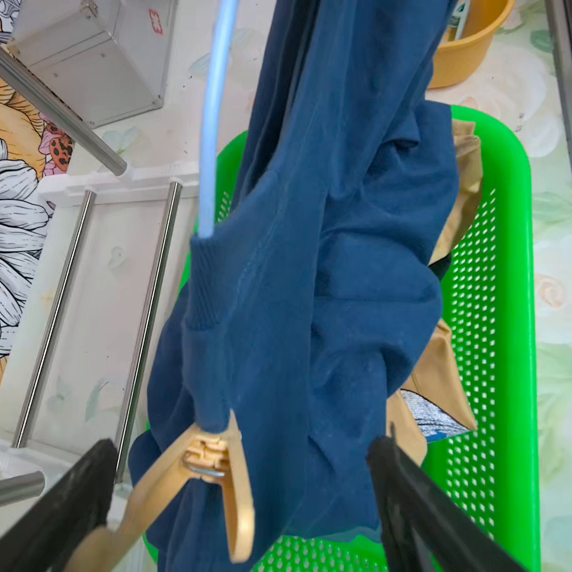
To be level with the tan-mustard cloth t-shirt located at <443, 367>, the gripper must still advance ten centimetres.
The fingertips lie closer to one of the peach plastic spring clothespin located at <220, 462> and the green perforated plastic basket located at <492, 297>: the peach plastic spring clothespin.
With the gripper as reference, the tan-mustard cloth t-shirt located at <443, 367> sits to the right.
